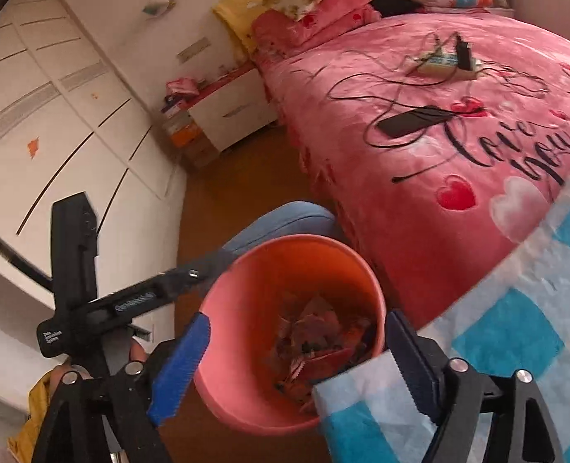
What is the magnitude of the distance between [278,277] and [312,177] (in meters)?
0.528

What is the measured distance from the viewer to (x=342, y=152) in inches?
17.57

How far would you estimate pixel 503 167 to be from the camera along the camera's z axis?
0.239 meters

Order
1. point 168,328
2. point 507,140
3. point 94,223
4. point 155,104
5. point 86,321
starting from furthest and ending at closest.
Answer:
1. point 155,104
2. point 168,328
3. point 507,140
4. point 94,223
5. point 86,321

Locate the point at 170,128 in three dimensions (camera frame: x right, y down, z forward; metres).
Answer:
(-0.796, -0.716, 1.542)

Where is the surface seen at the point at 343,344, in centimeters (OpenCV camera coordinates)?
(8.3, 16.2, 33.3)

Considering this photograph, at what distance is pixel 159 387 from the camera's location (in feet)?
0.213

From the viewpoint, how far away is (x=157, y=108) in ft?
5.501

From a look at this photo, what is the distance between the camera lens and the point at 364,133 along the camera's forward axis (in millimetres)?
413

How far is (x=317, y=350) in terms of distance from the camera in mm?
352

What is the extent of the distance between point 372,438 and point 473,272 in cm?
18.4

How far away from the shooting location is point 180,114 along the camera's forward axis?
4.885ft

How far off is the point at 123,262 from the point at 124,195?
38.2 cm

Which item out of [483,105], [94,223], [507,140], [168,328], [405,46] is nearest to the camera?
[94,223]

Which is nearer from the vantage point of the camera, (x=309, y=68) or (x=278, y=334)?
(x=278, y=334)

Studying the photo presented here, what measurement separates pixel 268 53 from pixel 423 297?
1.539 meters

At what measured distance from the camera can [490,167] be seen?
247mm

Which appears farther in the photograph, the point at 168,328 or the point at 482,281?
the point at 168,328

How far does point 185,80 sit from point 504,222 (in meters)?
1.981

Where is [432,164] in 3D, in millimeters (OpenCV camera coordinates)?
(195, -92, 293)

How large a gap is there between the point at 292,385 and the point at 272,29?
62.66 inches

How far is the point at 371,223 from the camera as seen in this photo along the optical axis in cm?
35.3

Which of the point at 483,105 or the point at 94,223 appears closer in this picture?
the point at 94,223
